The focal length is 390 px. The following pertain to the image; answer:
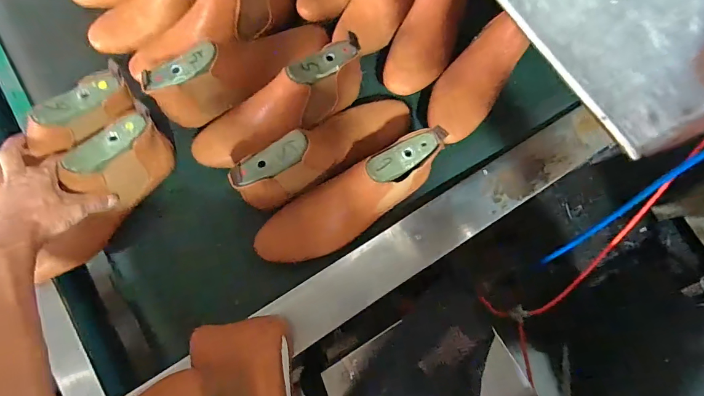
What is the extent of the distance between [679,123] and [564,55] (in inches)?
3.22

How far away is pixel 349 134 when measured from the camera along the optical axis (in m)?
0.58

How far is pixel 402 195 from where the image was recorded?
0.59 m

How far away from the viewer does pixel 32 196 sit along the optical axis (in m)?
0.44

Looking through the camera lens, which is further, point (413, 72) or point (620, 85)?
point (413, 72)

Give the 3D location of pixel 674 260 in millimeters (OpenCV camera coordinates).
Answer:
(1098, 213, 1313)

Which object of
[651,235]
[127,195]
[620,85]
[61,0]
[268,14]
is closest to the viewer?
[620,85]

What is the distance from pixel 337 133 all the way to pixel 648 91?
40.3cm

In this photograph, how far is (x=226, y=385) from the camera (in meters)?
0.47

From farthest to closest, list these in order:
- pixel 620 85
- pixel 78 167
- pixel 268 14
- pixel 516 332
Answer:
pixel 516 332, pixel 268 14, pixel 78 167, pixel 620 85

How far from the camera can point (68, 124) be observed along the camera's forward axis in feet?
1.72

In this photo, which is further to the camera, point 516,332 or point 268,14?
point 516,332

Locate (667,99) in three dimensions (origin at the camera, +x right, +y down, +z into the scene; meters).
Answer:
(0.180, -0.056, 0.220)

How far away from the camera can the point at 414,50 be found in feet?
1.98

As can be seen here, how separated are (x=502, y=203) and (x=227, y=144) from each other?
1.465 feet

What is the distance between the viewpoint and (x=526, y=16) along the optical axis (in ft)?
0.90

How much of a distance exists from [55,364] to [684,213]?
1.68 metres

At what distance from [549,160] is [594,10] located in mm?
464

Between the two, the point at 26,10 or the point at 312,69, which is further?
the point at 26,10

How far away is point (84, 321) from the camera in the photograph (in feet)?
1.94

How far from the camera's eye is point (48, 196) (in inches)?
17.95

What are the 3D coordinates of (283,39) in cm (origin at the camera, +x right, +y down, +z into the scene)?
(-12.3, -28.4, 68.9)

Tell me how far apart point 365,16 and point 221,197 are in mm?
410
